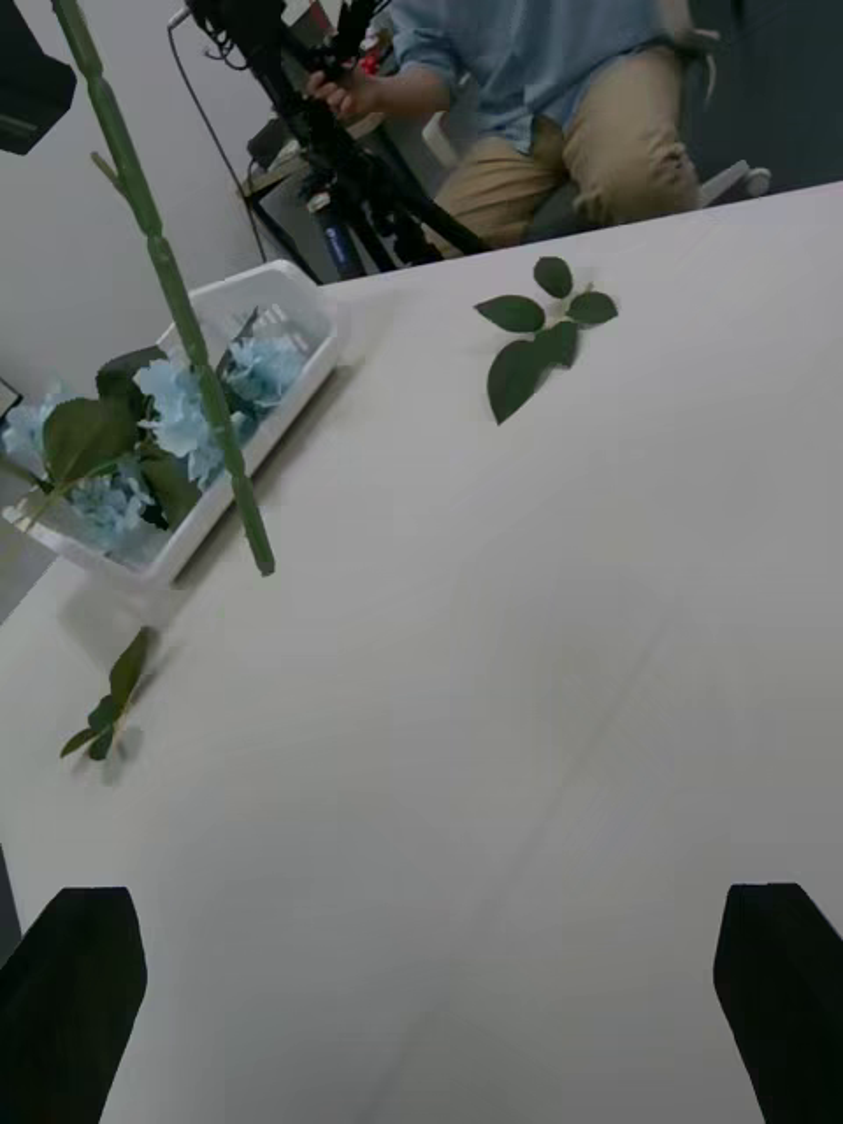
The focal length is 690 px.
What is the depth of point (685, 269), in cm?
49.1
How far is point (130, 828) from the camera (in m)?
0.496
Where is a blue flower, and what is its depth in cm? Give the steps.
Location: (262, 376)
Edge pixels: (233, 344), (290, 387)
Span in pixels = √((290 − 233)² + (387 − 344)²) = 71 px
Physical span ≈ 7.1 cm
Depth = focal length × physical span ÷ span in pixels = 690 × 7.1 ÷ 71 = 69.0 cm
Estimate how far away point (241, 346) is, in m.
0.705
